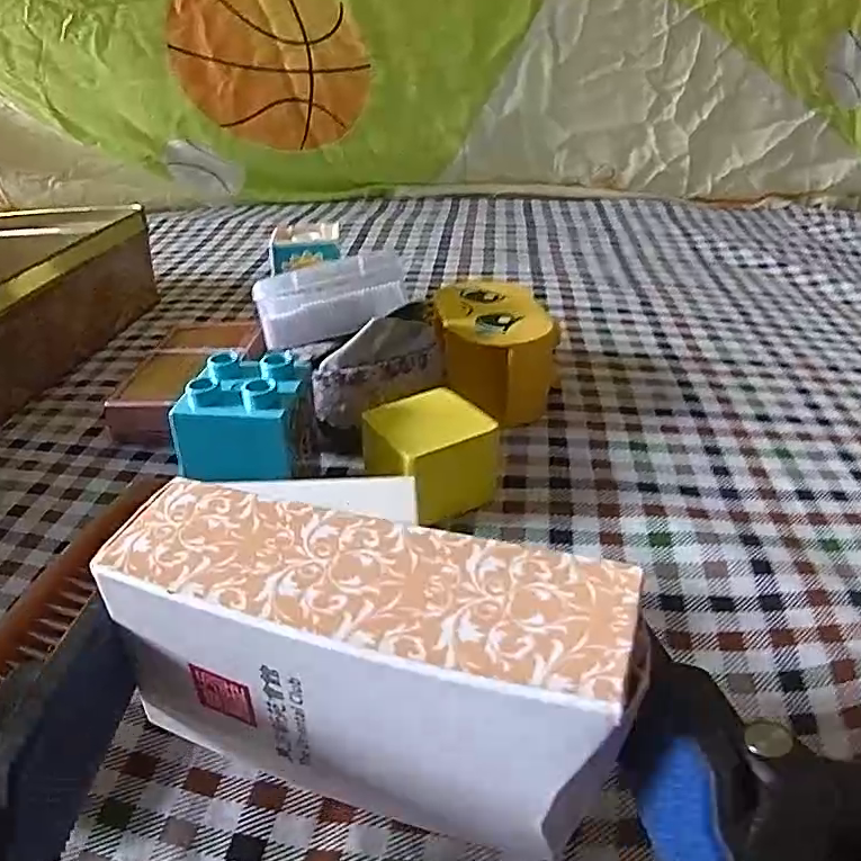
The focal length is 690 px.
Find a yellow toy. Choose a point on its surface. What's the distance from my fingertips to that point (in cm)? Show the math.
Where the fingertips would meet: pixel (362, 602), depth ≈ 12.9 cm
Yellow toy: pixel (433, 436), depth ≈ 18.3 cm
Forward = object depth − fingertip depth = 18.3 − 12.9 = 5.4 cm
Right of the fingertips ≈ 1.9 cm
Down from the fingertips ≈ -3.0 cm
Straight-line distance = √(forward² + right² + down²) = √(5.4² + 1.9² + (-3.0)²) = 6.5 cm
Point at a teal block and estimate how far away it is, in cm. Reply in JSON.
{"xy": [239, 421], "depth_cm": 17.3}
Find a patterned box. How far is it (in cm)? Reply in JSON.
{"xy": [458, 685], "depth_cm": 7.7}
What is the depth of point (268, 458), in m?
0.176
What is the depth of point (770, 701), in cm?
12.3
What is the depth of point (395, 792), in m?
0.093
